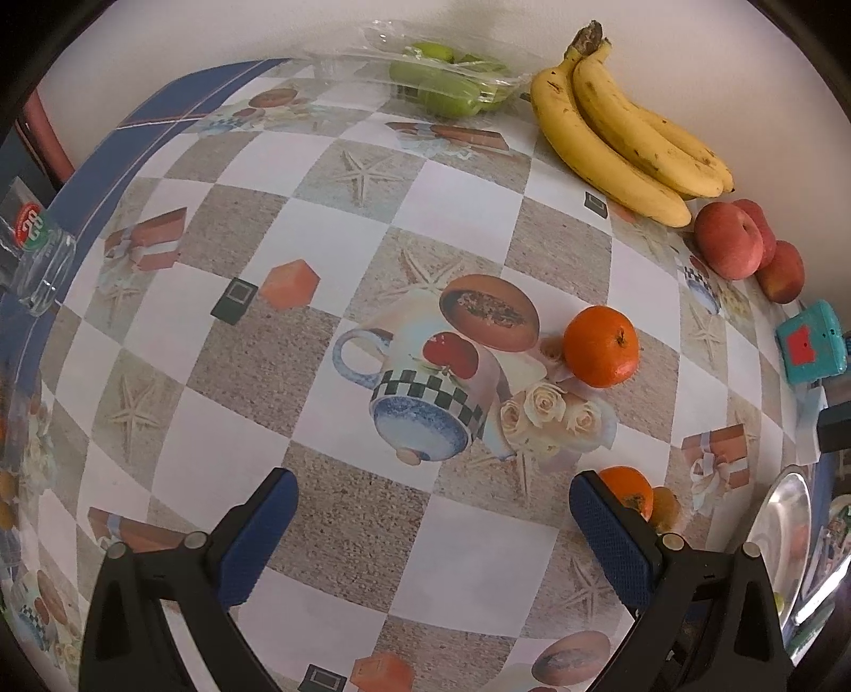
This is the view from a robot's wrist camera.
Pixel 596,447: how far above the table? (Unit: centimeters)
0.0
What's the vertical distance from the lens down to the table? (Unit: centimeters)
14.4
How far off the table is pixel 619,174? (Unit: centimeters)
2.4
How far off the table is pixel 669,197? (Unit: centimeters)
2.9
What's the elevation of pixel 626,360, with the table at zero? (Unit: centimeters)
2.9
